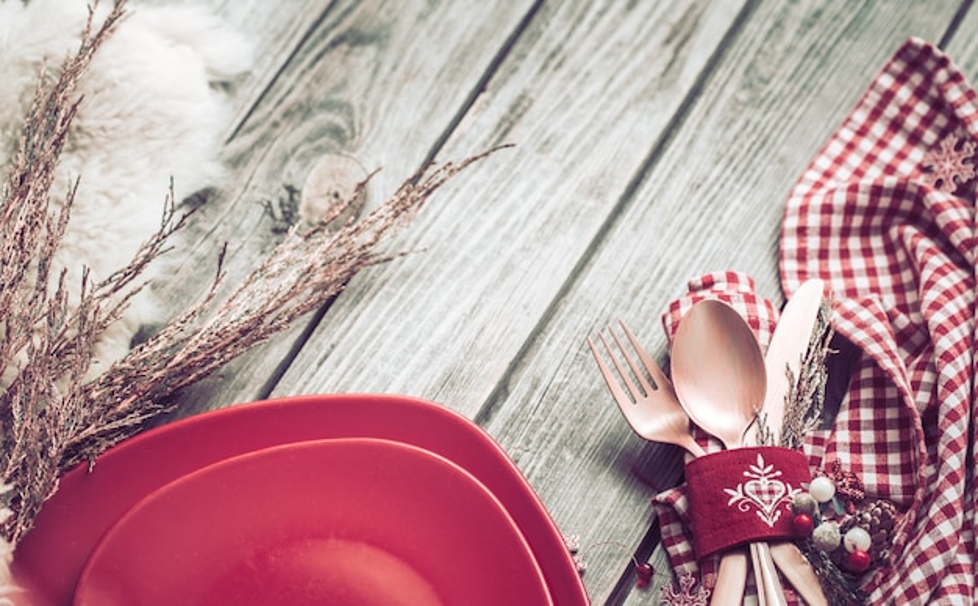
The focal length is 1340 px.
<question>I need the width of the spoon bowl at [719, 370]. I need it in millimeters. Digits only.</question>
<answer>41</answer>
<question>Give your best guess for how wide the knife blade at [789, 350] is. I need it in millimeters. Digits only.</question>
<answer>17</answer>
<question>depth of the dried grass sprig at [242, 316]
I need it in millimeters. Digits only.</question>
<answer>608</answer>
